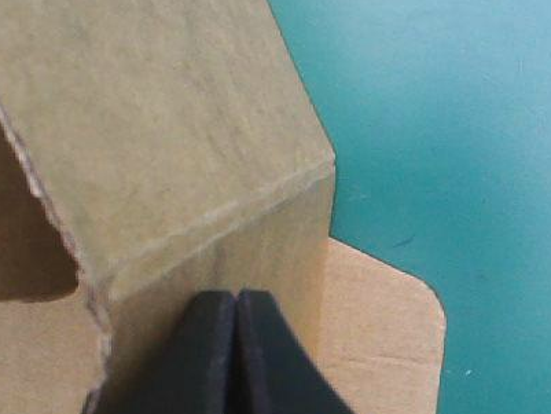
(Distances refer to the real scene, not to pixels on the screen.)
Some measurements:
pixel column 422, row 147 → pixel column 463, row 198 length ... 2.3 cm
camera range to pixel column 17, row 376 ... 29.6 cm
box (x, y) ... column 249, row 124
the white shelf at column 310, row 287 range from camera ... not in the image
